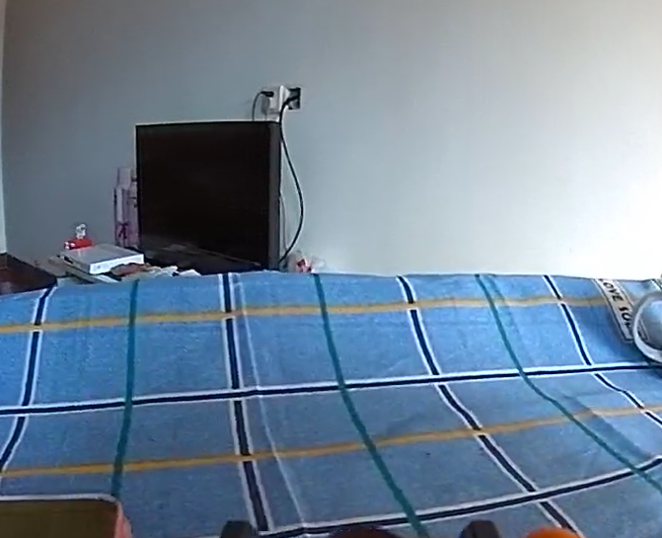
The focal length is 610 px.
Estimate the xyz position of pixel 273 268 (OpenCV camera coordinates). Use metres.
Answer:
(-0.167, -0.005, 1.769)

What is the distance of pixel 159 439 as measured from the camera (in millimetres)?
362

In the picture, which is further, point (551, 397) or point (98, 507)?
point (551, 397)

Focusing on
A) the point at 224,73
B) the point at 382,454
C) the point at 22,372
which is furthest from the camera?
the point at 224,73

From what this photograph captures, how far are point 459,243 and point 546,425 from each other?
114.5 centimetres

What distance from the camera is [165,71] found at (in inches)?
91.10

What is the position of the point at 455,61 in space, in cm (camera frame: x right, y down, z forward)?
(30.2, -53.3, 144.4)

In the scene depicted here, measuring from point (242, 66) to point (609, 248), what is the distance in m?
1.349

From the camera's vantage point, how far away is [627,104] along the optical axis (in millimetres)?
1162

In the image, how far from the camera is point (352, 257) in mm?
1759

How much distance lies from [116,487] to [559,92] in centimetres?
127.0

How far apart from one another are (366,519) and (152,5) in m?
2.534

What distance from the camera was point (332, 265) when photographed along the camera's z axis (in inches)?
71.39

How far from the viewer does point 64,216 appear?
319.9 cm

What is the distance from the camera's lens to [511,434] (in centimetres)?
38.2

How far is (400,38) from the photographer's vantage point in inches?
60.88

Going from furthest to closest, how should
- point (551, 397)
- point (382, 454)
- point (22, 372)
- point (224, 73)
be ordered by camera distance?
point (224, 73), point (551, 397), point (22, 372), point (382, 454)

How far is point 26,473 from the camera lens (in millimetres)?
310

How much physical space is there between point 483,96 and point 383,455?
1.233 m

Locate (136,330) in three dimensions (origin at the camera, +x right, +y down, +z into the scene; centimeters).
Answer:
(-15.0, 4.3, 44.9)

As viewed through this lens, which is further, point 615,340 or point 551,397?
point 615,340

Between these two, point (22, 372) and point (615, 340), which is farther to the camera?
point (615, 340)

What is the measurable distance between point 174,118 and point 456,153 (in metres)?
1.286
